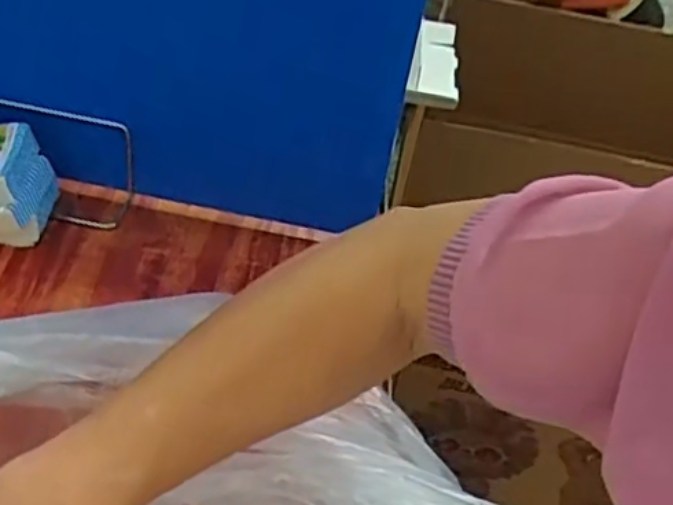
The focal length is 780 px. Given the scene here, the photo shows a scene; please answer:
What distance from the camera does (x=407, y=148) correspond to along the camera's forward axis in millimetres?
810

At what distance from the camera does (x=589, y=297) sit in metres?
0.29

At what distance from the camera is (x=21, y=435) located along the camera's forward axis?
0.45m

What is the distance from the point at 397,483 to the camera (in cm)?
44.5

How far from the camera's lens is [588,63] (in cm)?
100.2

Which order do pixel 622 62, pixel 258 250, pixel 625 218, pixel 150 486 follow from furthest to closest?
1. pixel 622 62
2. pixel 258 250
3. pixel 150 486
4. pixel 625 218

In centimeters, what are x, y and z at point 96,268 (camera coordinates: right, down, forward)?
(-19.4, 1.3, 61.4)

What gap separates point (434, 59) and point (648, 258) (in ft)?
2.02

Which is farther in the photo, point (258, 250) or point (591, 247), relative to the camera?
point (258, 250)

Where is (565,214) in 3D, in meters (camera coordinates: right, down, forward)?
(0.088, -0.014, 0.312)

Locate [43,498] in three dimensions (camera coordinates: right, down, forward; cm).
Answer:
(-12.7, 10.7, 32.3)

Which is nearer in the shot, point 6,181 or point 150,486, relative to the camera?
point 150,486

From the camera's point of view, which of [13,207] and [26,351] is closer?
[26,351]

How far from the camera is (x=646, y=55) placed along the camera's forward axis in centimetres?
100.7

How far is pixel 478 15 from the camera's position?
39.23 inches

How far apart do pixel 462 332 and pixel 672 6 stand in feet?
8.73

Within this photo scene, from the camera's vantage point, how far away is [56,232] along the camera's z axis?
0.64 meters

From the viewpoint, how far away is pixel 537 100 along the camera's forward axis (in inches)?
40.80

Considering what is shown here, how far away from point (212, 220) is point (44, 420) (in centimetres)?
27.3

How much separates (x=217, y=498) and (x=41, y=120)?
379 millimetres

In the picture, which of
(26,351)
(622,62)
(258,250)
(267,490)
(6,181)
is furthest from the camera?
(622,62)

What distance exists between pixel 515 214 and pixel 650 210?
5.4 cm

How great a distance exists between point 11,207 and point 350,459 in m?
0.33
